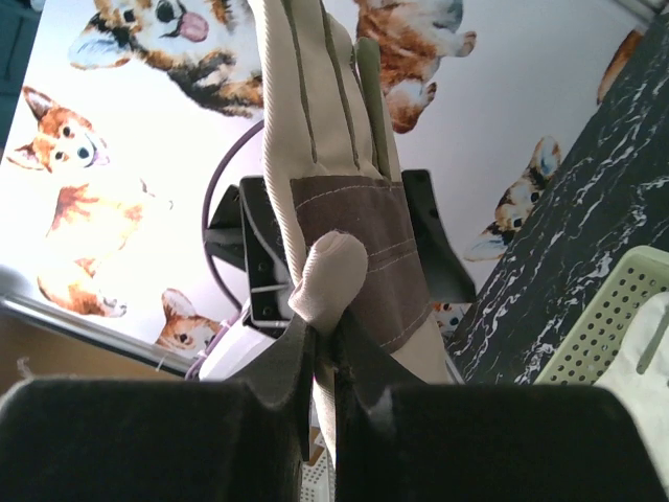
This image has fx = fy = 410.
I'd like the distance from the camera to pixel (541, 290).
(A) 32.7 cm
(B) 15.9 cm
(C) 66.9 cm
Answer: C
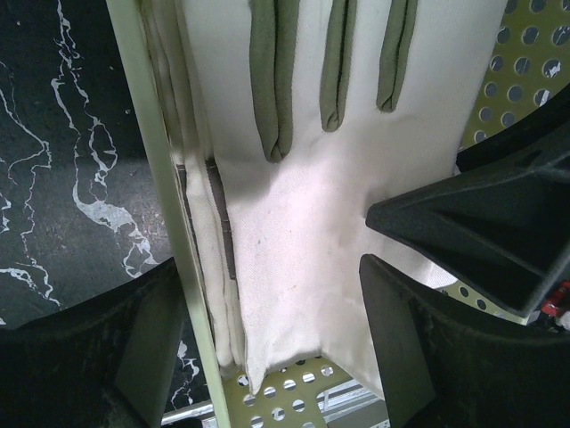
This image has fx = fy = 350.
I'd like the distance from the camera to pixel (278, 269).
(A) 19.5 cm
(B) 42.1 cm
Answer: A
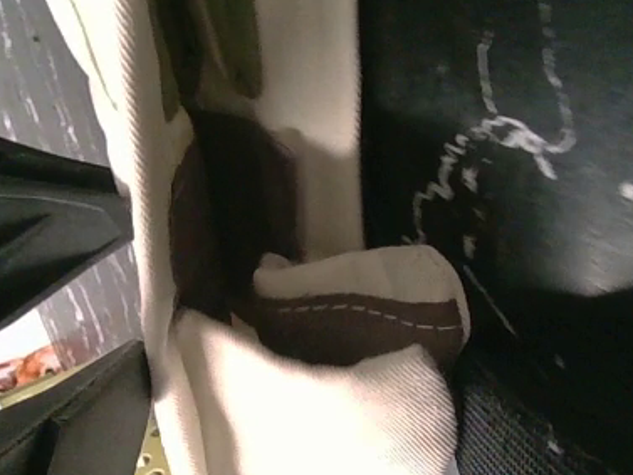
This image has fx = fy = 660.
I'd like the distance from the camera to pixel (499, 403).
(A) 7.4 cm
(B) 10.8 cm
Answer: B
